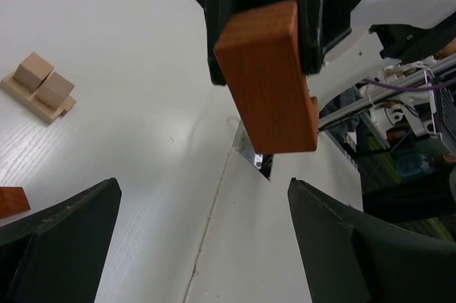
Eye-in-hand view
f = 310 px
Operator: does the gripper need to shift right to line up with the block at (3, 202)
Write 1 for yes and 0 for no.
Robot: 0
Operator: How far does the hand need to go straight ahead to be even with the block at (3, 202)? (Unit: inches) Reply in plain English.
Robot: Along the gripper's pointing direction, the block at (3, 202) lies ahead of the fingertips by 3.3 inches.
Operator: Checking: how far is the tan cube at (33, 70) from my camera right now? (Unit: inches) Reply in plain English.
Robot: The distance from the camera to the tan cube at (33, 70) is 14.9 inches.
Operator: can u tell if the tan cube at (33, 70) is left or right of gripper
Reply in plain English.
Robot: To center on the tan cube at (33, 70), the arm must translate left.
